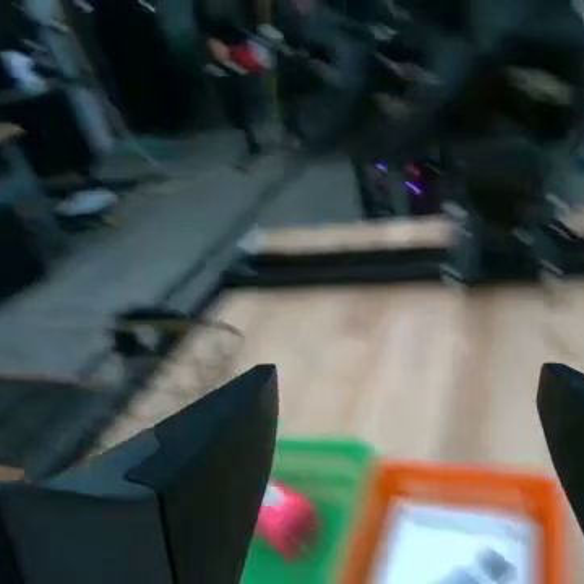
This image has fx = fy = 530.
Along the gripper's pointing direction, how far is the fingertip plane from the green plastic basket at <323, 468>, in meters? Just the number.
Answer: 0.21
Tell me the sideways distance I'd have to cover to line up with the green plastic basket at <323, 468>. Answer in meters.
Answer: 0.04 left
